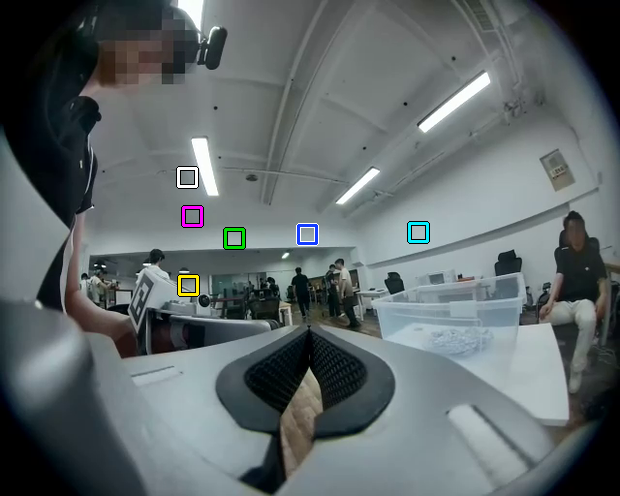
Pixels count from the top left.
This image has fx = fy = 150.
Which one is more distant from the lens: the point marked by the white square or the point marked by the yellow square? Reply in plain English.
Farther: the point marked by the yellow square
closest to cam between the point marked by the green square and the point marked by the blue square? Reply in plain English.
The point marked by the green square is nearer the lens.
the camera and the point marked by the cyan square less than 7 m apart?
Yes
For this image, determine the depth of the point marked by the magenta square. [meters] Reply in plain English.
Roughly 2.91 m.
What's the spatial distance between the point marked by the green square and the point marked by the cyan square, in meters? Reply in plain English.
Estimated: 4.28 m.
